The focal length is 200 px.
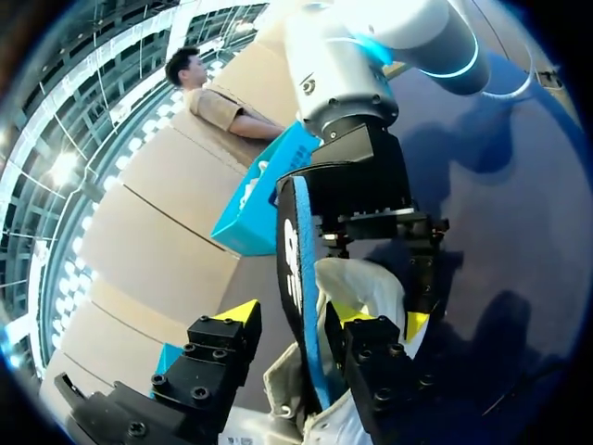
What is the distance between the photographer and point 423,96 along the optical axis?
314 mm

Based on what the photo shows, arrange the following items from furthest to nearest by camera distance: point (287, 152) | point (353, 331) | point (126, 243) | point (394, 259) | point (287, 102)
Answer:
point (287, 102) > point (126, 243) > point (287, 152) > point (394, 259) > point (353, 331)

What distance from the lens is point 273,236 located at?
1.381 feet

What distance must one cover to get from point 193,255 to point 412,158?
173.2 cm

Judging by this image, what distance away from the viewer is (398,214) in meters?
0.12

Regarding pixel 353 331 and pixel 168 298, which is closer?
pixel 353 331

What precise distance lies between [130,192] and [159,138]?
0.62m

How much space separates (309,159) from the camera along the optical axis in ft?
1.69

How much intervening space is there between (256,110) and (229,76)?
600mm

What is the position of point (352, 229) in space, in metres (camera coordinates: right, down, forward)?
(0.048, 0.002, 0.160)

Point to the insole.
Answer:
(296, 270)

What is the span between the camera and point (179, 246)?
1499mm

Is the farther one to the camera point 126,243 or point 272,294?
point 126,243

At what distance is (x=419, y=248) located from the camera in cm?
11.7

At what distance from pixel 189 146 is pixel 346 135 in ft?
6.64

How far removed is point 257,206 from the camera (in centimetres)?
40.9

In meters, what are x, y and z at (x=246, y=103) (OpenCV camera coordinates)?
(-0.573, -1.486, 1.971)

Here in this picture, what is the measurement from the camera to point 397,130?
1.127 ft
